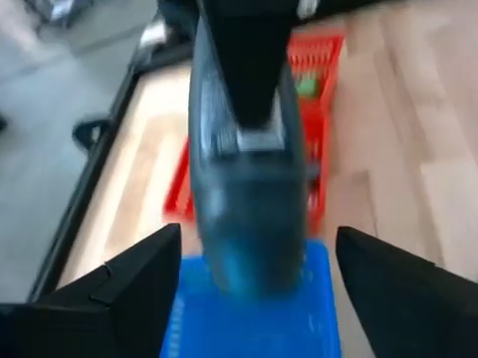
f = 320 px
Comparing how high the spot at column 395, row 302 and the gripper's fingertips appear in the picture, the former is lower.
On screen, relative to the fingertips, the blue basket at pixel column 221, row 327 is lower.
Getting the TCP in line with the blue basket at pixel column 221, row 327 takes 0.7 in to the left and 5.9 in down.
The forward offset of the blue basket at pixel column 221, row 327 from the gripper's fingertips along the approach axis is 4.5 in.
